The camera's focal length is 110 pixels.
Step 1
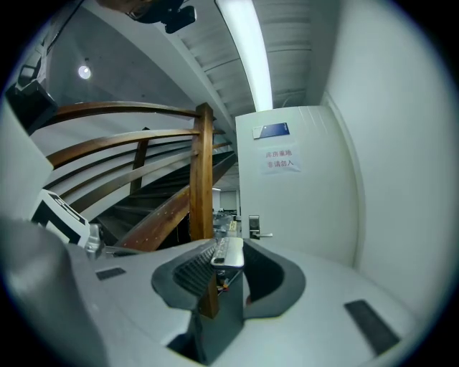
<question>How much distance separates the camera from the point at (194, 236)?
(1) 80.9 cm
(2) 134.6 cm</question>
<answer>1</answer>
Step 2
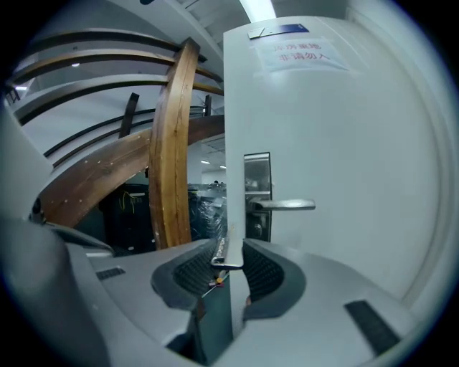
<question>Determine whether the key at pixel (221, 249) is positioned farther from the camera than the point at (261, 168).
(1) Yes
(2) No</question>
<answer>2</answer>
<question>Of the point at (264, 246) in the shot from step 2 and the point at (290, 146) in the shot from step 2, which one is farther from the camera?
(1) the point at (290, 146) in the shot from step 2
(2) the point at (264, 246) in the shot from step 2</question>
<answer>1</answer>
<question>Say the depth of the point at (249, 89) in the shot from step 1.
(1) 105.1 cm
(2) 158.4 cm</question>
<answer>1</answer>
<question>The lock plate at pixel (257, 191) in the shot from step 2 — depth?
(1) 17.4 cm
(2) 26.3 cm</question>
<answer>2</answer>
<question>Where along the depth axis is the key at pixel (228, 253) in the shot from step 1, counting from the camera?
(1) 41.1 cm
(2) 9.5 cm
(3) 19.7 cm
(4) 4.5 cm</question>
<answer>2</answer>
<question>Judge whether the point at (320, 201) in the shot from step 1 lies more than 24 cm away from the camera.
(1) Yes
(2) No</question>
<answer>1</answer>
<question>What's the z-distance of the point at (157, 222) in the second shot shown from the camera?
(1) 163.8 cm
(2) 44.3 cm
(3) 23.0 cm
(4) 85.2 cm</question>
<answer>2</answer>
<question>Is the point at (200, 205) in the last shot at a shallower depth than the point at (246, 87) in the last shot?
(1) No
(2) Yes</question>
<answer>1</answer>
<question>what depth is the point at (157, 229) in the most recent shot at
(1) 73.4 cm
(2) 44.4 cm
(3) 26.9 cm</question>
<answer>2</answer>
